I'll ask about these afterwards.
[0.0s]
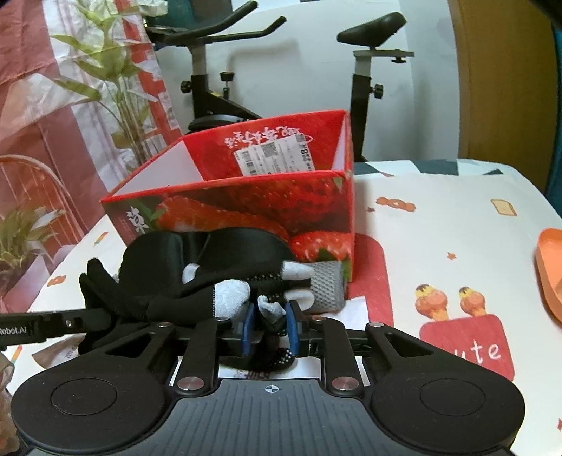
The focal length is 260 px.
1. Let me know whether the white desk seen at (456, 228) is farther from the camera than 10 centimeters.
Yes.
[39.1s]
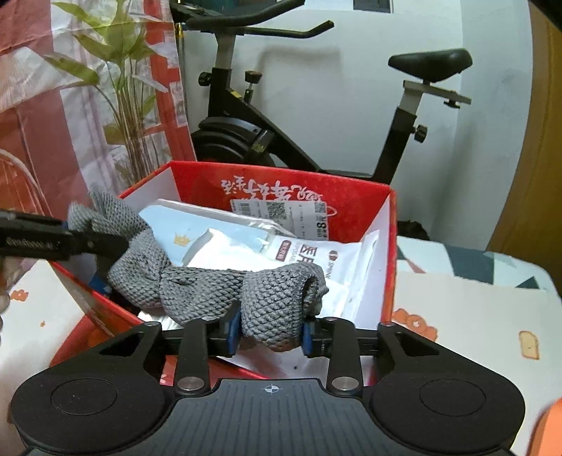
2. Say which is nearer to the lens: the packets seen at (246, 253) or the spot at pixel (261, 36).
packets seen at (246, 253)
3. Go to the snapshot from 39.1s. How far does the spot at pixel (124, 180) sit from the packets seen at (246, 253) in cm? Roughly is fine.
54
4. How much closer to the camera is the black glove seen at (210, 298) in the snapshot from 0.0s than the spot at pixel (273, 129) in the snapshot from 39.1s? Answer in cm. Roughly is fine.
65
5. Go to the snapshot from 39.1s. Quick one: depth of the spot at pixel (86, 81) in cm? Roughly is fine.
39
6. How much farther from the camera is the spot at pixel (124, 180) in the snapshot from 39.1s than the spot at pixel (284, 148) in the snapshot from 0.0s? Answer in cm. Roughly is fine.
18
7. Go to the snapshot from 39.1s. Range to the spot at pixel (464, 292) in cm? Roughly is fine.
28
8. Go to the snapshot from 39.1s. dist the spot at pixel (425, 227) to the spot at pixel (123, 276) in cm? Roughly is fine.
122
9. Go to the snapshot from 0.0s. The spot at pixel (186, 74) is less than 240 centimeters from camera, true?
Yes.
